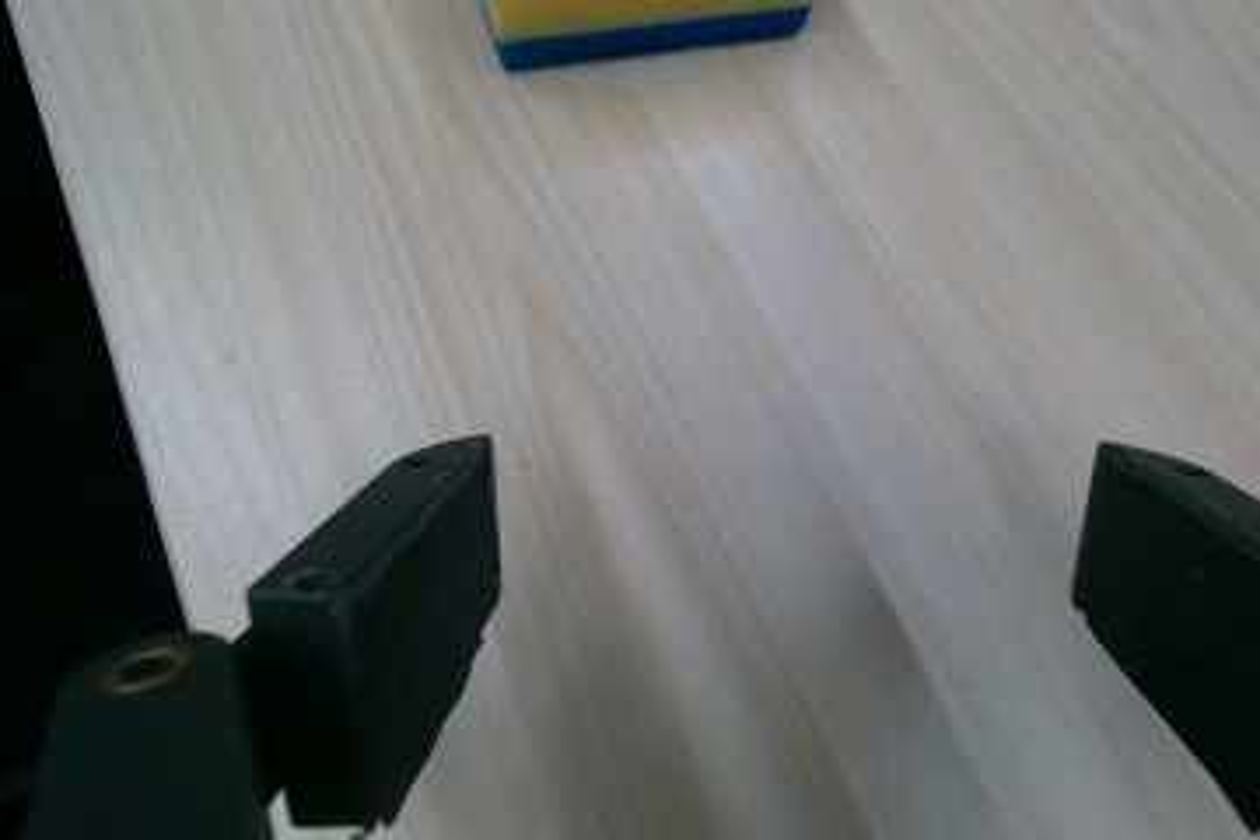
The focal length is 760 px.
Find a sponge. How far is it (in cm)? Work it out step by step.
Pixel: (558, 43)
Edge pixels: (495, 35), (785, 35)
Span in pixels = 785 - 495 = 290 px
True span ≈ 6.4 cm
Distance = focal length × true span / span in pixels = 760 × 6.4 / 290 = 16.8 cm
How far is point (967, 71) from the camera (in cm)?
17.8
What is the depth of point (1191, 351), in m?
0.16
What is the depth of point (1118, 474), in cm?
8.7
